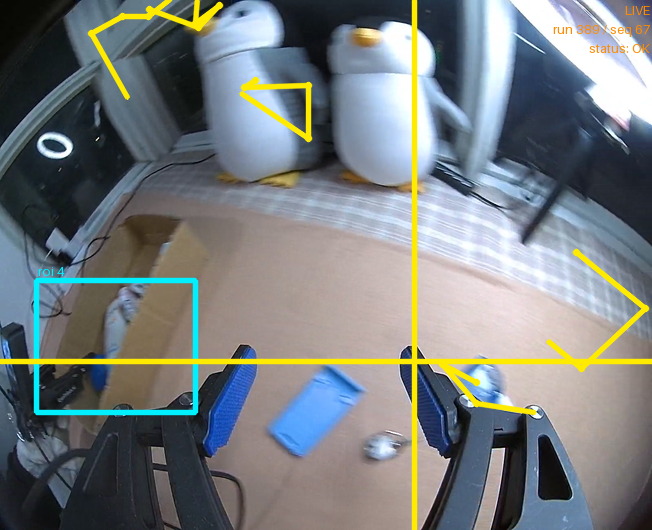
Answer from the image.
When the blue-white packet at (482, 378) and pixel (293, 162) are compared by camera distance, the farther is pixel (293, 162).
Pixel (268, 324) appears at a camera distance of 9.1 inches.
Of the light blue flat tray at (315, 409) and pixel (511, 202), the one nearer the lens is the light blue flat tray at (315, 409).
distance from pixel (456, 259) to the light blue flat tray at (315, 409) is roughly 7.7 inches
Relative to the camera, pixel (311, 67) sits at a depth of 8.5 inches.
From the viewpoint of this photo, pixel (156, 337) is 8.5 inches away.
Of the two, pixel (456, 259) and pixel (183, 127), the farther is pixel (183, 127).
